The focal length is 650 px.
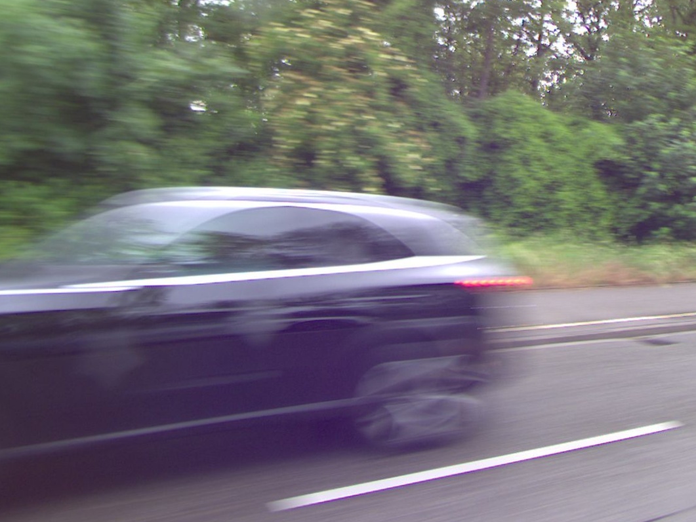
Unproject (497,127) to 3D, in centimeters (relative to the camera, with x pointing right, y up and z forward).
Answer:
(405, 348, 1702)

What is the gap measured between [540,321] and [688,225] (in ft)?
42.1

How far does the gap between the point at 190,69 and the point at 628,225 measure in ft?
37.3

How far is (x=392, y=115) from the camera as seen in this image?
14287 millimetres

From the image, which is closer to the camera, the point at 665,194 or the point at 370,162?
the point at 370,162

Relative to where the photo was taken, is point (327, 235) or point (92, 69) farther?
point (92, 69)

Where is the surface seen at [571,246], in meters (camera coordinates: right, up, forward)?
(4.99, 0.31, 13.91)

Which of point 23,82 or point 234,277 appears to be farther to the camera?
point 23,82

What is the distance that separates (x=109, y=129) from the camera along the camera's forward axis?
11719mm

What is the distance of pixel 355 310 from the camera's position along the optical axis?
4.09 m

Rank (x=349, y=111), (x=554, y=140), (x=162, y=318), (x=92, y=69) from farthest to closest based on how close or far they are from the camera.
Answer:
1. (x=554, y=140)
2. (x=349, y=111)
3. (x=92, y=69)
4. (x=162, y=318)

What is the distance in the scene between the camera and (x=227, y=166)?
1358cm

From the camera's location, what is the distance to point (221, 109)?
1395 cm

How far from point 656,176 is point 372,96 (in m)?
7.30

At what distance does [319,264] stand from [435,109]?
458 inches

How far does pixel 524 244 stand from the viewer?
4.85 metres

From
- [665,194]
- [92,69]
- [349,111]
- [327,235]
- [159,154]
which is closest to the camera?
[327,235]

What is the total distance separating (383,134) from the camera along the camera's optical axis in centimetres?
1364

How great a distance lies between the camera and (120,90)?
39.0 feet

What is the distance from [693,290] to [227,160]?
9.56 m

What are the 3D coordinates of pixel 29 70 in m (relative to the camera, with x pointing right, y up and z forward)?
(-4.48, 2.63, 9.89)

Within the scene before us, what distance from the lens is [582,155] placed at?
1603 cm

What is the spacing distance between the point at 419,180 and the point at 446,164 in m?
2.54
